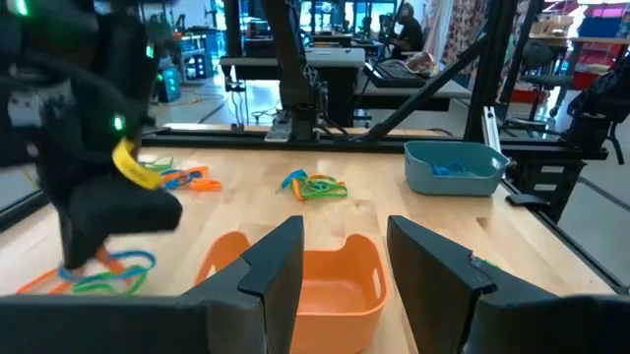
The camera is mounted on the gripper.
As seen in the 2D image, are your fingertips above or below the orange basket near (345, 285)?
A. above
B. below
A
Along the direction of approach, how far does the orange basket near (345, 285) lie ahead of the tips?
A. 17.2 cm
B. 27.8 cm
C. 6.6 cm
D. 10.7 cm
A
